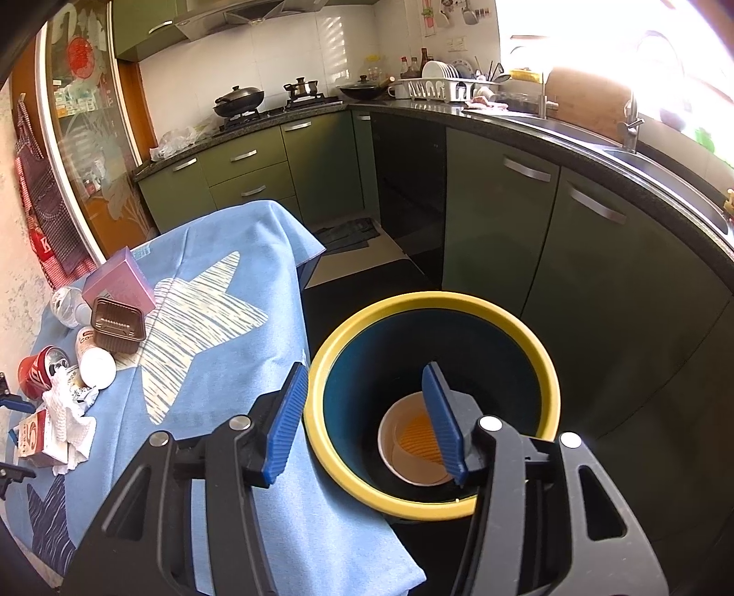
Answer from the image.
Work out which of the spot at pixel (577, 391) and the spot at pixel (227, 125) is closer to the camera.
The spot at pixel (577, 391)

The spot at pixel (485, 497) to the spot at pixel (524, 465), how far (centimetres)?
Around 1.5 centimetres

which of the spot at pixel (476, 190) and the spot at pixel (266, 293) does the camera see from farther away
The spot at pixel (476, 190)

What's the distance from my viewpoint to the spot at pixel (230, 337) (centimetres)?
Around 23.7 centimetres

